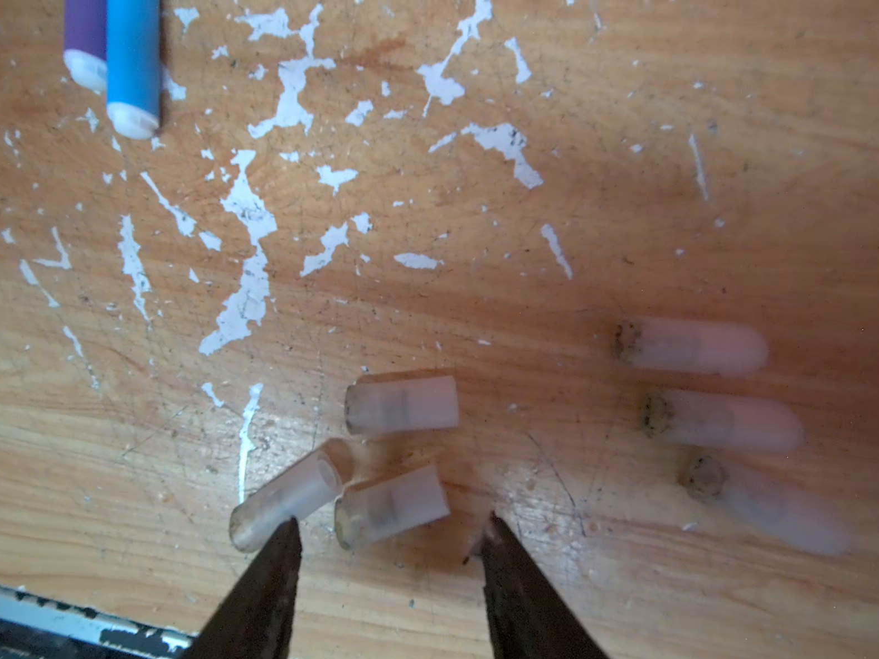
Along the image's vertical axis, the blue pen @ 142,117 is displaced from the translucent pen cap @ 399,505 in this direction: up.
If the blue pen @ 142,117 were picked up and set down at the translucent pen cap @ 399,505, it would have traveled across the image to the right.
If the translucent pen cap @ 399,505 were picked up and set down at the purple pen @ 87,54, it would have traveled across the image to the left.
